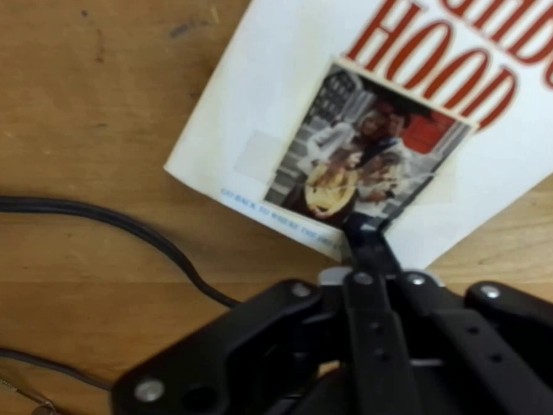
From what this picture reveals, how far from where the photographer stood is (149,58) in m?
0.15

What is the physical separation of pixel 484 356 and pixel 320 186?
8.7 cm

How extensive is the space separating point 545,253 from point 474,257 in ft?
0.09

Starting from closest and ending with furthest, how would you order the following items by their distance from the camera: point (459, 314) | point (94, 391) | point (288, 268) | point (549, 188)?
point (459, 314), point (549, 188), point (288, 268), point (94, 391)

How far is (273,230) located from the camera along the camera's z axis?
0.19 metres

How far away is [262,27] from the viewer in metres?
0.14

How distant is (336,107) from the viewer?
146mm

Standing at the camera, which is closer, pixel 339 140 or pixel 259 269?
pixel 339 140

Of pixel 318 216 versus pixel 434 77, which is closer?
pixel 434 77

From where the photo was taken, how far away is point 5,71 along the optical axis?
0.16 m

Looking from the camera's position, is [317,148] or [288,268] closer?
[317,148]

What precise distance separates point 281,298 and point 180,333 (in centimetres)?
15.4

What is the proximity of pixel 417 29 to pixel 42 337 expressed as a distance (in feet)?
0.86

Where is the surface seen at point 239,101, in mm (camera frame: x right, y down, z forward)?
(-12, -35, 149)

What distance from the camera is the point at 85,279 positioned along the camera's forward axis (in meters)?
0.23

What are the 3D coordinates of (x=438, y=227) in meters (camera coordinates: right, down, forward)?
(0.061, 0.008, 0.169)

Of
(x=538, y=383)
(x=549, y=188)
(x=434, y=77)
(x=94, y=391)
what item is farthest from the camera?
(x=94, y=391)

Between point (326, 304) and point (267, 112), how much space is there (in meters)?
0.07

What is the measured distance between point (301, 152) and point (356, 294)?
58 millimetres

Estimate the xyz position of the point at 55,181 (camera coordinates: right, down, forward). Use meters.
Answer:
(-0.093, -0.011, 0.190)

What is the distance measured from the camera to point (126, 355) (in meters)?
0.27

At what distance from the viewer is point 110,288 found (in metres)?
0.23

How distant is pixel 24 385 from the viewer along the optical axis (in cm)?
31.1
